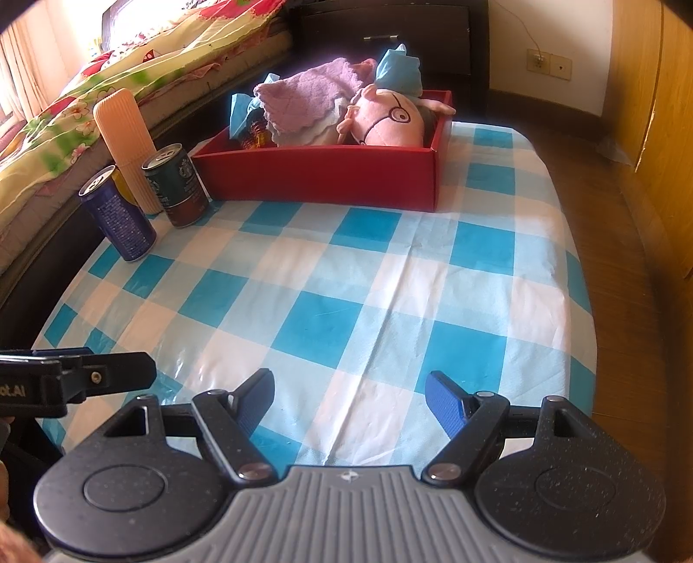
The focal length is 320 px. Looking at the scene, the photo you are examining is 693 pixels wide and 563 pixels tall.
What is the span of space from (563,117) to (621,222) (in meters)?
0.552

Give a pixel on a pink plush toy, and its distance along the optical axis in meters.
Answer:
(385,120), 0.262 meters

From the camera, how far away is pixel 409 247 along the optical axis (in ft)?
0.906

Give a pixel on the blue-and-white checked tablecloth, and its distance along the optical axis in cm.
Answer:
(347,303), 25.1 cm

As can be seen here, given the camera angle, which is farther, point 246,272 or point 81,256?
point 81,256

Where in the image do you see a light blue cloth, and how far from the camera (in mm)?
[396, 64], 266 mm

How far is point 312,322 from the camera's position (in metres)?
0.245

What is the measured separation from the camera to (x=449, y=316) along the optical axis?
229 millimetres

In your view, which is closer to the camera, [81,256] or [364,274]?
[364,274]

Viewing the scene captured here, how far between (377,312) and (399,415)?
0.080 metres

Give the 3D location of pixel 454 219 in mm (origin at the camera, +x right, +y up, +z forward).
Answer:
(100, 77, 287)

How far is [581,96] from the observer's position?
0.762 meters

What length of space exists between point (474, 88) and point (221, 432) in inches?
35.33

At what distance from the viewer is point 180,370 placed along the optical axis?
235mm

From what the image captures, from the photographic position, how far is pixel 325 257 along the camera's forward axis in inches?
11.24

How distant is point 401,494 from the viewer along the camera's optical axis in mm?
50

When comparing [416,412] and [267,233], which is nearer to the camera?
[416,412]

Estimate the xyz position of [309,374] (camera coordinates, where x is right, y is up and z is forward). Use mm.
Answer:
(-27, -51, 220)

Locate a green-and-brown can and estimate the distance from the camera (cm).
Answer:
(176, 186), 31.2 cm

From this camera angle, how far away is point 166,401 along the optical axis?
21.9 centimetres

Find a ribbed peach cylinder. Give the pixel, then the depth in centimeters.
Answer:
[128, 142], 29.9 centimeters

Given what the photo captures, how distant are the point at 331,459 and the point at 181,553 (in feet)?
0.531

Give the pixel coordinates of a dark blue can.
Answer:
[119,217]
